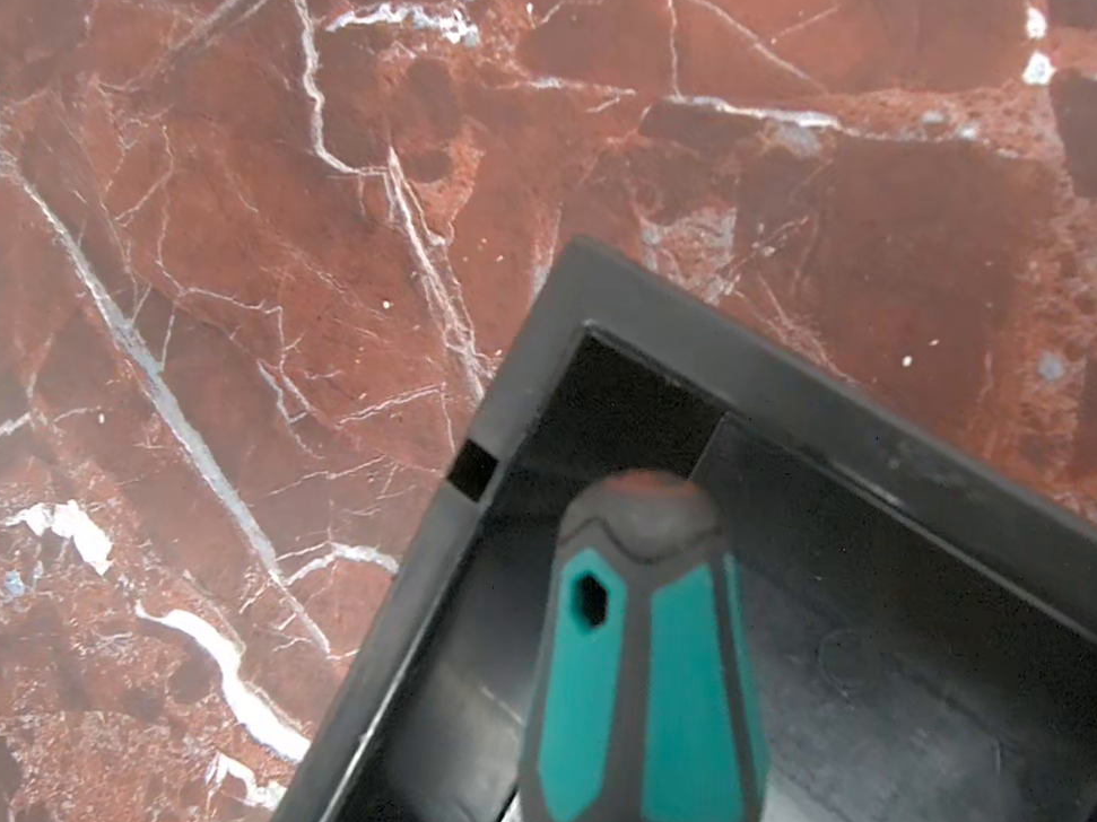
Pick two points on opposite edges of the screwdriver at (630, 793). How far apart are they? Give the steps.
Actual span ≈ 2.4 cm
Edge pixels: (520, 778), (761, 812)
Span in the image = √((761 - 520)² + (812 - 778)²) = 243 px
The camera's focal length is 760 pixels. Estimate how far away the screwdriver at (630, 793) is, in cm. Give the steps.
Distance = focal length × actual span / span in the image = 760 × 2.4 / 243 = 7.5 cm
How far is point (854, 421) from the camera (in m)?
0.091
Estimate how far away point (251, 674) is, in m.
0.220
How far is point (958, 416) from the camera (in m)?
0.158
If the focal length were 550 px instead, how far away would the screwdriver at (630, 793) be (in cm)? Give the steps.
Distance = focal length × actual span / span in the image = 550 × 2.4 / 243 = 5.4 cm
